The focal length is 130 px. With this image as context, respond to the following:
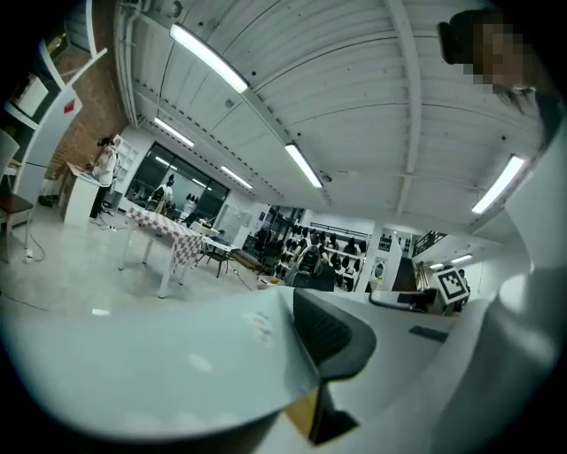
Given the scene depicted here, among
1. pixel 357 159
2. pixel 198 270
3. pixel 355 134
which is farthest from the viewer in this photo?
pixel 198 270

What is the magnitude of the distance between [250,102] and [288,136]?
879 millimetres

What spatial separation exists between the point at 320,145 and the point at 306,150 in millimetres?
303

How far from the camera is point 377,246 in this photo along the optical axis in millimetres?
2841

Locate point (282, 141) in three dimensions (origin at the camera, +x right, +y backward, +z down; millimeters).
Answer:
(-32, -2002, -1390)

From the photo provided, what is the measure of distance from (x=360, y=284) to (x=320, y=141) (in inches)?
121.59

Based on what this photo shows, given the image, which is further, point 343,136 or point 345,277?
point 345,277

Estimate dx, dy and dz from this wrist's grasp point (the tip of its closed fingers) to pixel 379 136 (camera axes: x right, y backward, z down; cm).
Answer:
(128.9, -126.4, -125.9)

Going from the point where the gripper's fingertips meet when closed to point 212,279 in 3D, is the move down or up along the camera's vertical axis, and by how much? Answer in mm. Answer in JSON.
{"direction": "down", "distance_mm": 963}

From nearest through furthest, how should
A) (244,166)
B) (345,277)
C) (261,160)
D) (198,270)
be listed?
(198,270) → (345,277) → (261,160) → (244,166)

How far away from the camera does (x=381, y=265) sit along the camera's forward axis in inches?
177.09

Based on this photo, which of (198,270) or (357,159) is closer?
(357,159)

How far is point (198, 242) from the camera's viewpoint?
1591mm

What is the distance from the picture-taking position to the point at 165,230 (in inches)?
42.48

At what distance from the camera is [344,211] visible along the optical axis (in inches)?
136.30

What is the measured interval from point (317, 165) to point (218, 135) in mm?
2433

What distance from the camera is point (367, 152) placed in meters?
1.747

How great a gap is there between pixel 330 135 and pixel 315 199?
7.861ft

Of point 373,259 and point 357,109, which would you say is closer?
point 357,109

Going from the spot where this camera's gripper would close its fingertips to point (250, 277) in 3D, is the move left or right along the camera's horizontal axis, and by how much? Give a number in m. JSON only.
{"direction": "left", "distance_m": 0.882}

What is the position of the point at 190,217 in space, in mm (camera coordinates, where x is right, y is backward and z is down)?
(-2921, -3675, -223)

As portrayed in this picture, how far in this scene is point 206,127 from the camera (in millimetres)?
2421

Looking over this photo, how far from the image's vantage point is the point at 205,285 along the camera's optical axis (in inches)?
72.98

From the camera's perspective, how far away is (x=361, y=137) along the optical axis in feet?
5.084

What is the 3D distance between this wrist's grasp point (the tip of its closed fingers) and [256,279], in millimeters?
3581

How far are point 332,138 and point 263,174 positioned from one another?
2468 mm

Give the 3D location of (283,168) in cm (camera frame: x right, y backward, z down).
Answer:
(-0.3, -317.5, -139.9)
